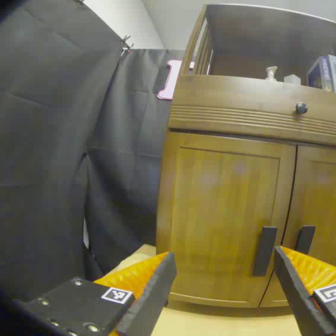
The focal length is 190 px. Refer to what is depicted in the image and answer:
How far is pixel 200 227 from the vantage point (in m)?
0.409

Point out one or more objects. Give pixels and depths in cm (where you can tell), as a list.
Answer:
- bottle [270,73]
- dark vertical handle [264,251]: 34.6 cm
- round knob [301,109]: 32.1 cm
- brown wooden shoe cabinet [277,114]: 35.0 cm

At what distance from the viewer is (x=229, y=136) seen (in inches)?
15.29

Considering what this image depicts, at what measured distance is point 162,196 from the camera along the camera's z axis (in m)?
0.434

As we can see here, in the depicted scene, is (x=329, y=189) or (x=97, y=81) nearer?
(x=329, y=189)

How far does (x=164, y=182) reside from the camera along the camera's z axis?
432mm

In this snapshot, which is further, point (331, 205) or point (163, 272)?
point (331, 205)

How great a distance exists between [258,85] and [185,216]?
1.275 ft

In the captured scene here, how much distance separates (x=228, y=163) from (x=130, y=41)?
170.3 cm

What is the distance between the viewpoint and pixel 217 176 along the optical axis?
0.395m

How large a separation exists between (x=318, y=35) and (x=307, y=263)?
95.6 cm

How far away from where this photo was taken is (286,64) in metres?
0.723

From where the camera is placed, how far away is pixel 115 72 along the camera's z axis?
1.124m

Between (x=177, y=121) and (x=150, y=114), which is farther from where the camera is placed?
(x=150, y=114)

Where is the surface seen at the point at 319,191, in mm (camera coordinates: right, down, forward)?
(327, 67, 317)

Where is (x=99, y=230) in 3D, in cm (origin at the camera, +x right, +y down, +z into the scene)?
(-47.7, 46.2, 114.1)

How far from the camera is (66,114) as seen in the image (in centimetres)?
93.0

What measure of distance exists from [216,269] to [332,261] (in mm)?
317
